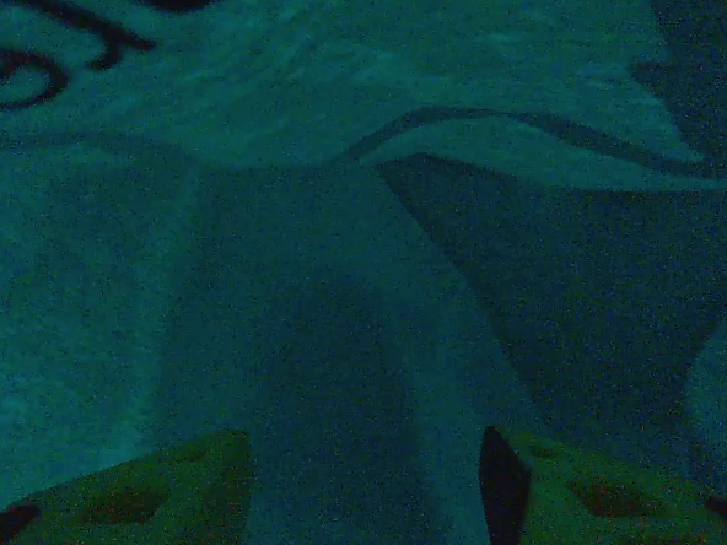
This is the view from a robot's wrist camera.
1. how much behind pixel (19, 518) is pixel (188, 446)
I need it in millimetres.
Roughly 21 mm.
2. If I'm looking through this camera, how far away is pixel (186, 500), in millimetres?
Its depth is about 65 mm.
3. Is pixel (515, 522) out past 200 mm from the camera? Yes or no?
no
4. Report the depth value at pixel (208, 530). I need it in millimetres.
Its depth is about 70 mm.
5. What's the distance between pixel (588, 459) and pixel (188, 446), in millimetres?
Somewhere around 66 mm.
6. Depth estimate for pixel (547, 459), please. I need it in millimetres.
I'd say 76 mm.
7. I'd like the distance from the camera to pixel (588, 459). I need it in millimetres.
I'd say 75 mm.
